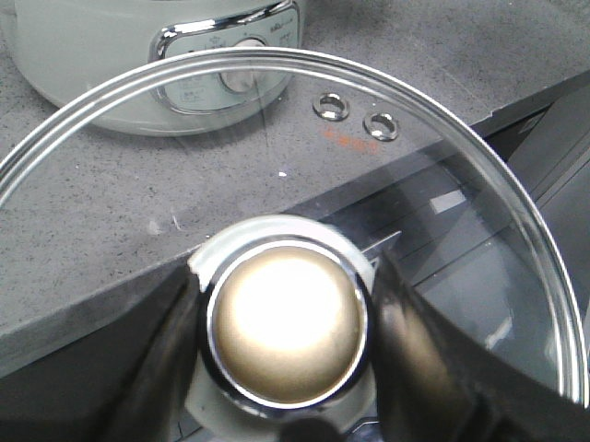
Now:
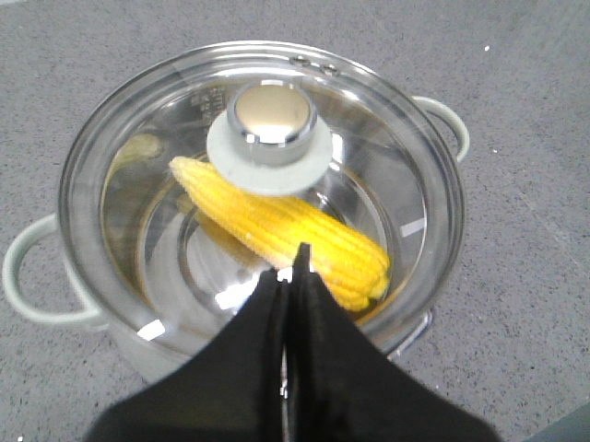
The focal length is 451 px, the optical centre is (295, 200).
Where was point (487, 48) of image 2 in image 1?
out of view
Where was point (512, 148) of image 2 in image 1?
out of view
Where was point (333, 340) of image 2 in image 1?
on the gripper
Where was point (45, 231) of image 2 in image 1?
out of view
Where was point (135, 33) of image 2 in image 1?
out of view
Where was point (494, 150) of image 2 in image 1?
out of view
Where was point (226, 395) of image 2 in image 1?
on the gripper
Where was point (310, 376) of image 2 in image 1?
on the gripper
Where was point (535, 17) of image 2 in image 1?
out of view
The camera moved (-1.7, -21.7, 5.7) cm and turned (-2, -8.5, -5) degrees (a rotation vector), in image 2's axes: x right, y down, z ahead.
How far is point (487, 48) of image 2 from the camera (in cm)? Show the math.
In image 1: out of view, so can't triangulate
Depth by eye ≈ 58.9 cm
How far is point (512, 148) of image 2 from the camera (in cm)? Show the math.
In image 1: out of view, so can't triangulate
Depth by eye ≈ 49.3 cm
